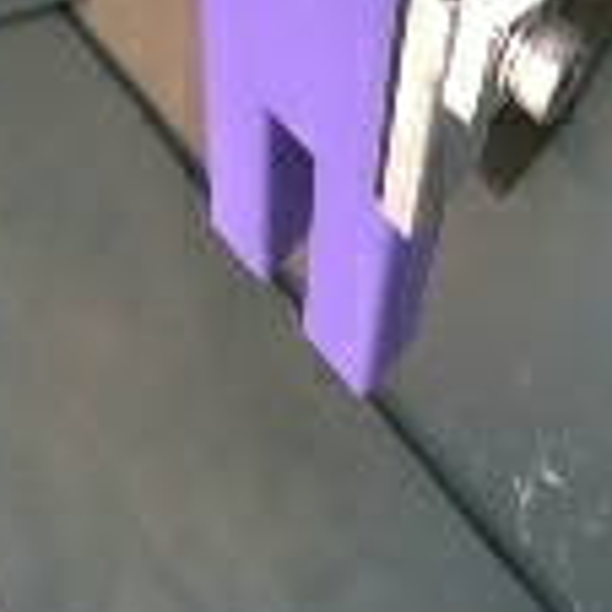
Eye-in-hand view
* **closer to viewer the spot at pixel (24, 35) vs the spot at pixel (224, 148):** the spot at pixel (224, 148)
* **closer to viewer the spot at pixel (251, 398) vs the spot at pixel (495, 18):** the spot at pixel (495, 18)
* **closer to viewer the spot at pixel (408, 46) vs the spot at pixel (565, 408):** the spot at pixel (408, 46)
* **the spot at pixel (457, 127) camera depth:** 4.6 inches
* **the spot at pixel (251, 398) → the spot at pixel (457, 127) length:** 13.8 inches
